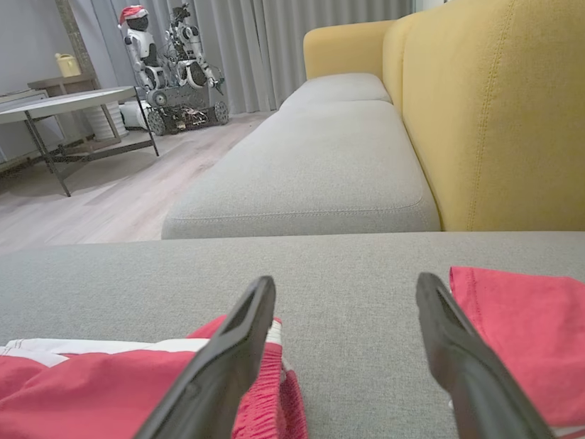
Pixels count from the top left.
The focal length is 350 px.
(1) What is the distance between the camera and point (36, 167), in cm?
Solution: 283.6 cm from the camera.
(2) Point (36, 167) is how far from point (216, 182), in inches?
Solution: Approximately 105.3 in.
